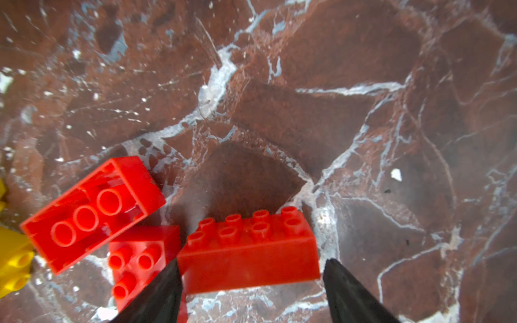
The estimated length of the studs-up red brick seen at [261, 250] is 6.2 cm.
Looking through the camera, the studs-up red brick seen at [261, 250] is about 8.0 cm away.
